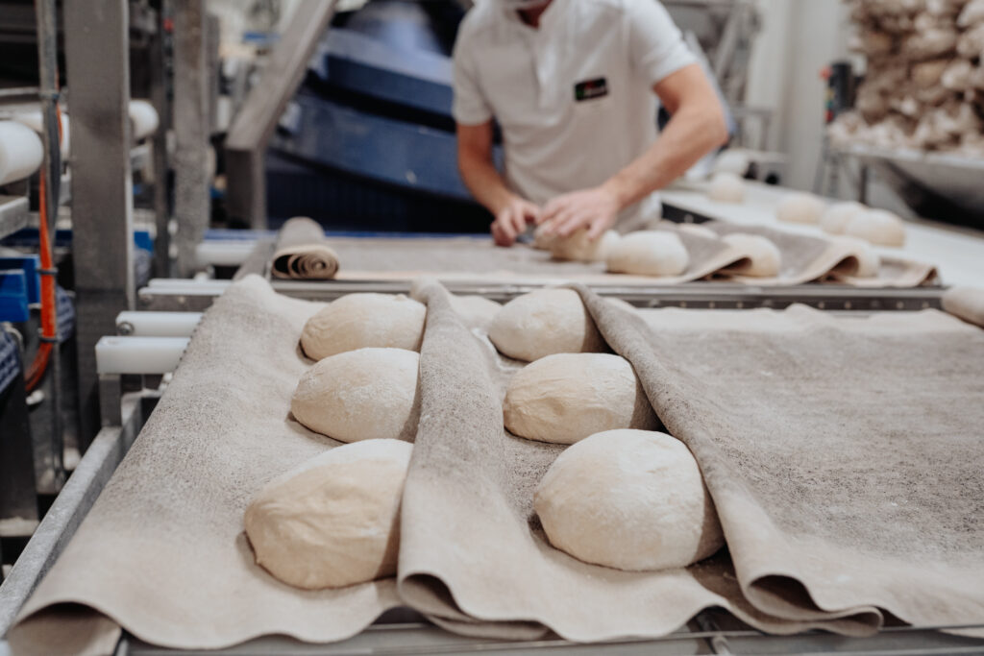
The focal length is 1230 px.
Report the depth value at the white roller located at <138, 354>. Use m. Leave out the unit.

1.69

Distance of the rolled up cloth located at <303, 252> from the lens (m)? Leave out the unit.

1.99

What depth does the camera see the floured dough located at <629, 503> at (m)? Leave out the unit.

1.30

